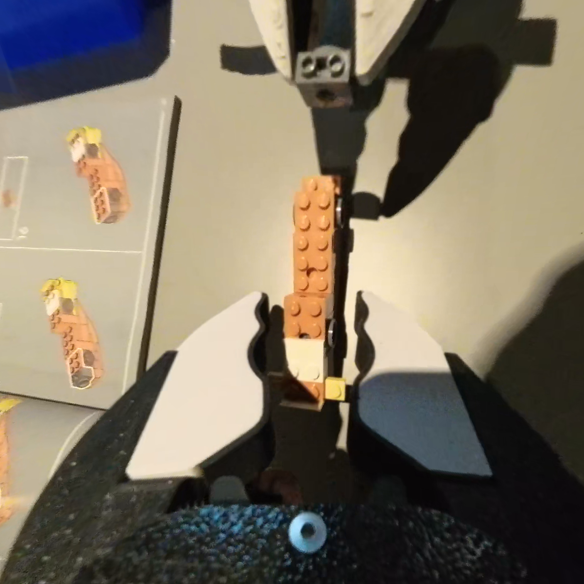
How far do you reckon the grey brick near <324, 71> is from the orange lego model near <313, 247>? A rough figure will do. 55 mm
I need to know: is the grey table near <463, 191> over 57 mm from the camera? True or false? True
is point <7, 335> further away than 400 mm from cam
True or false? False
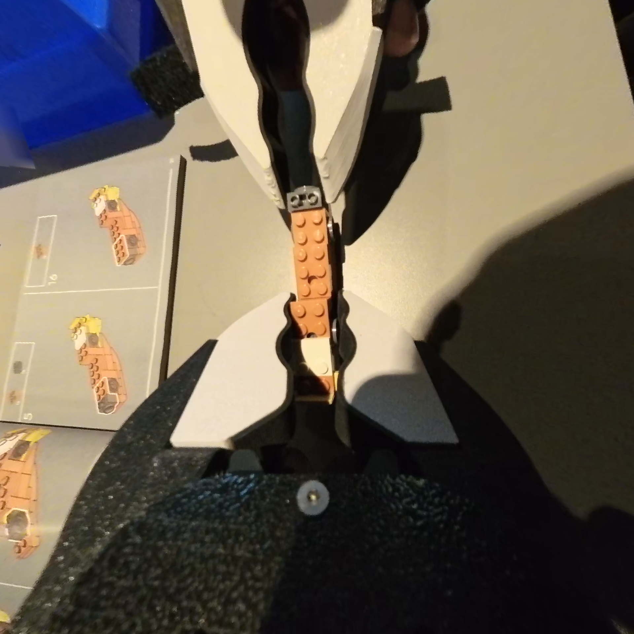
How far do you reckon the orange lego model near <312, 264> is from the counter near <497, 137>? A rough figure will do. 123 mm
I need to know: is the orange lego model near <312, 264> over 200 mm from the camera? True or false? False
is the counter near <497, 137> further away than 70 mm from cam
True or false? True
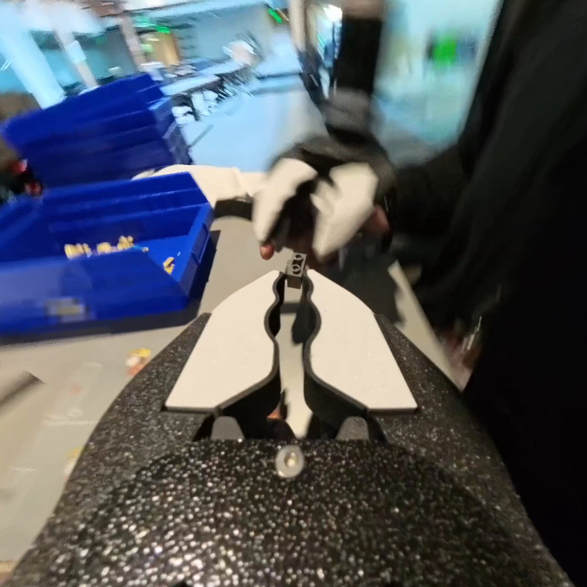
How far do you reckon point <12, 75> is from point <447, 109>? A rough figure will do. 7002 mm
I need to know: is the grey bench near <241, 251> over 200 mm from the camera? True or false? True
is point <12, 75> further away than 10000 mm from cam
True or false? False
